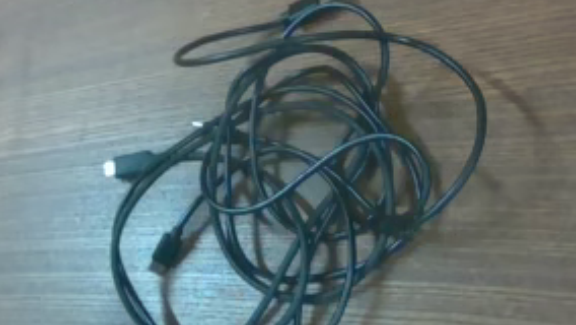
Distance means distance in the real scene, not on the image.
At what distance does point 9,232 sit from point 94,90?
0.10 m

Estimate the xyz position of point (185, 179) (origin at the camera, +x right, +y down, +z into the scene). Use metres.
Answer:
(-0.055, 0.010, 0.354)

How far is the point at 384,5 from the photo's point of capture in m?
0.34

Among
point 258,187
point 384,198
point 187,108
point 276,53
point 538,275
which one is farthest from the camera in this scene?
point 187,108

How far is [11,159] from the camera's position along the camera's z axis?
423mm

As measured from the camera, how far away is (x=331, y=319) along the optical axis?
28.1cm

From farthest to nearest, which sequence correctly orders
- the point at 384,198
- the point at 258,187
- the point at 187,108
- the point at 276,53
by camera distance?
the point at 187,108, the point at 276,53, the point at 258,187, the point at 384,198

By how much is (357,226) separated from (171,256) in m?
0.10

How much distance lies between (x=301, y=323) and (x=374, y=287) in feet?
0.12

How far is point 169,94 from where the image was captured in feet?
1.25

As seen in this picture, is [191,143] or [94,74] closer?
[191,143]

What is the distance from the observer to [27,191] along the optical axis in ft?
1.33

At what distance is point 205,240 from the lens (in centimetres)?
33.4

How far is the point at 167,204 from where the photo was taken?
353mm

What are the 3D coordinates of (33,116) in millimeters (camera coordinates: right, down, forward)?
(-166, -29, 427)

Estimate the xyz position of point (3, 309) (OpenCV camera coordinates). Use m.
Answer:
(-0.171, 0.088, 0.380)

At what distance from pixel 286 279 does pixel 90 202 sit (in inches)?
5.55

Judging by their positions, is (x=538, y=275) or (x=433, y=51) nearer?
(x=538, y=275)

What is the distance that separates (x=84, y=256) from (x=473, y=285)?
0.21 meters

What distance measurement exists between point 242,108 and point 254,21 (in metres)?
0.06

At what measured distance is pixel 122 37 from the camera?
1.361 ft

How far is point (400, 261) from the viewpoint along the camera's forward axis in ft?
0.94

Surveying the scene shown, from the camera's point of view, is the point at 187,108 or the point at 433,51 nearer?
the point at 433,51
